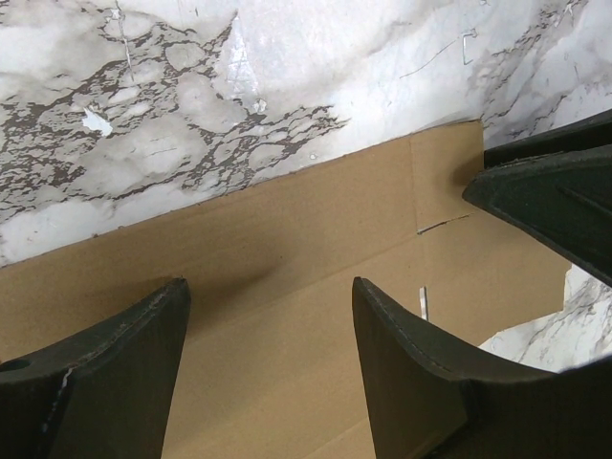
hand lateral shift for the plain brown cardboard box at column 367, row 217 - 4.3 cm to the right
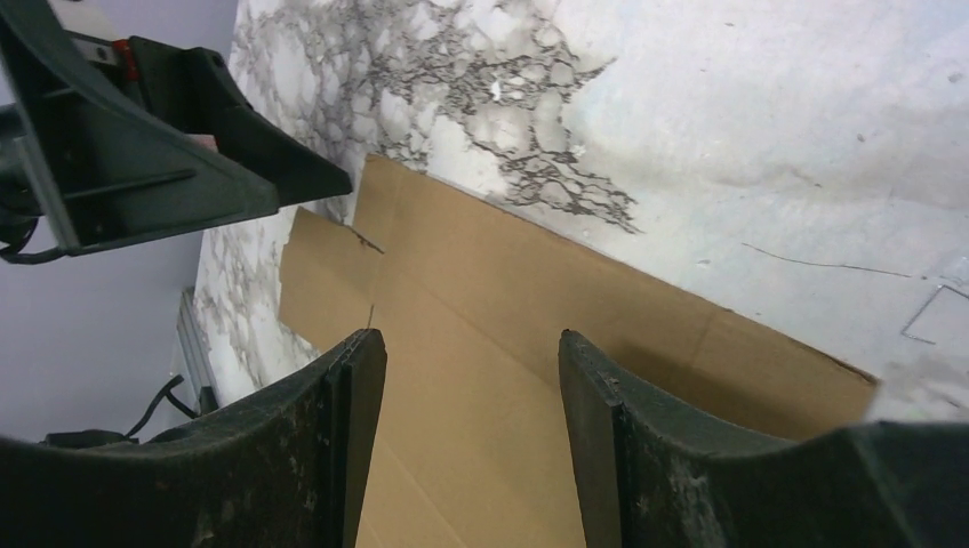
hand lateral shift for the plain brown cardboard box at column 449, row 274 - 1.2 cm to the left
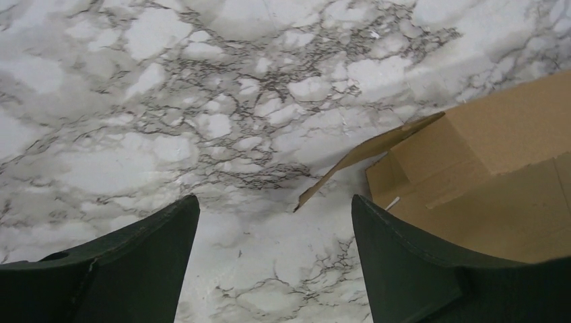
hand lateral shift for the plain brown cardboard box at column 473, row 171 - 11.0 cm to the right
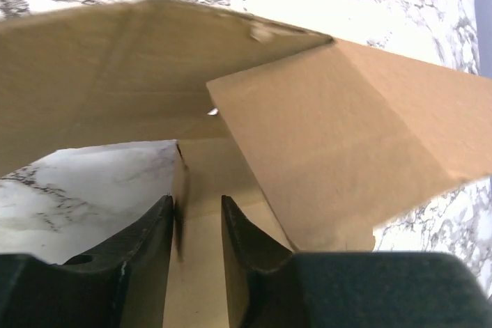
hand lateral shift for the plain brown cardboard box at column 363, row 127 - 4.3 cm to the right
